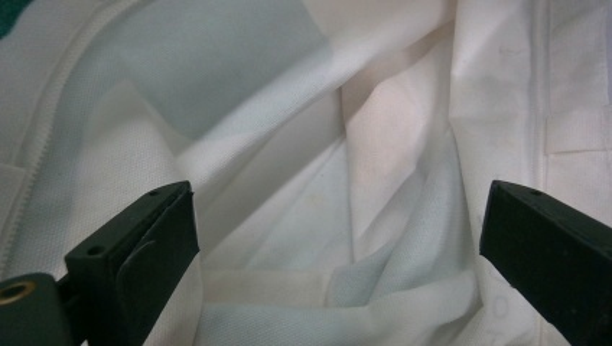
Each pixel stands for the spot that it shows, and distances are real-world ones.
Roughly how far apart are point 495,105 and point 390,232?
9.7cm

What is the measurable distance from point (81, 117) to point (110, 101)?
12 mm

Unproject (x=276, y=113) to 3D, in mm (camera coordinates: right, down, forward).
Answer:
(-14, -28, 146)

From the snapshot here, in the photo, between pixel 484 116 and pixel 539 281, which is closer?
pixel 539 281

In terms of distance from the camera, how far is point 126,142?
4.42 inches

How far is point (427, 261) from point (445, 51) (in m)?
0.142

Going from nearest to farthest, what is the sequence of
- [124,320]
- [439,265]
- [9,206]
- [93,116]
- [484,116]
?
[124,320] → [9,206] → [93,116] → [439,265] → [484,116]

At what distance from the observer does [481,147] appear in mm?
153

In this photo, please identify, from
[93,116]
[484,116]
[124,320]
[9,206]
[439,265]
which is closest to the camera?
[124,320]

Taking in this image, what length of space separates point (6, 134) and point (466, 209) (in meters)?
0.164

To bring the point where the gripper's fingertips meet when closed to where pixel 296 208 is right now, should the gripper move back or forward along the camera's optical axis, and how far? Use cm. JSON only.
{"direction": "forward", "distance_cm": 2.9}

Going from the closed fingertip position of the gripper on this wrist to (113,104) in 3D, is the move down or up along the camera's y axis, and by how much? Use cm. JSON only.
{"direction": "up", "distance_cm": 3.3}

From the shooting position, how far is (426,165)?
163 millimetres

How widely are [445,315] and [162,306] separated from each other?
0.097m

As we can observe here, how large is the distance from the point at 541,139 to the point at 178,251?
0.607ft

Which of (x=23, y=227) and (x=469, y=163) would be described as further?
(x=469, y=163)

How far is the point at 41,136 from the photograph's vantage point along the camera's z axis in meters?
0.092

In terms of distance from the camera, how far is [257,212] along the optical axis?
143mm

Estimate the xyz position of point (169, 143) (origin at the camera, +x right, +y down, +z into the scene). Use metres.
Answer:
(-0.056, -0.012, 0.128)

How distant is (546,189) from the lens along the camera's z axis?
0.154 meters

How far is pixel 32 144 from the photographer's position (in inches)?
3.55

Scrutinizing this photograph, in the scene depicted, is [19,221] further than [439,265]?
No

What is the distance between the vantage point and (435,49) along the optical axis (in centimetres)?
20.3

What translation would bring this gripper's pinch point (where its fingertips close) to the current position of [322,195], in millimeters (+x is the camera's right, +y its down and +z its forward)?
(-2, 3, 31)

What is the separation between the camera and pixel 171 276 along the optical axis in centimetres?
7.8

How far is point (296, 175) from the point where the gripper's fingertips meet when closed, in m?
0.041

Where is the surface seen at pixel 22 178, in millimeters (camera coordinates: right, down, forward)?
(-80, 1, 87)
